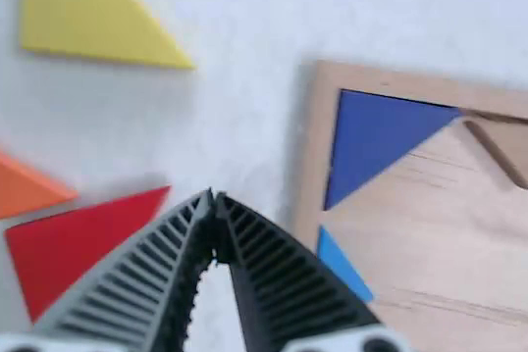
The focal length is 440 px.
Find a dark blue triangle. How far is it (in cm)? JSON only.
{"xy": [377, 133], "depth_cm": 17.3}
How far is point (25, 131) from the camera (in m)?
0.184
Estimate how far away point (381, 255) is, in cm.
18.1
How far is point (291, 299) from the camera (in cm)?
8.9
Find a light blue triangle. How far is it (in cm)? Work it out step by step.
Pixel: (343, 265)
Edge pixels: (318, 236), (367, 302)
Apparent size = √((367 - 318)² + (302 - 236)²) = 82 px
Physical size ≈ 3.3 cm
Distance from the camera = focal length × physical size / apparent size = 440 × 3.3 / 82 = 17.7 cm
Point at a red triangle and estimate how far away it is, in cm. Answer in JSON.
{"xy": [72, 245], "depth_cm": 17.6}
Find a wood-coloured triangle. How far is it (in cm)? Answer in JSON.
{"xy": [513, 147], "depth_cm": 17.9}
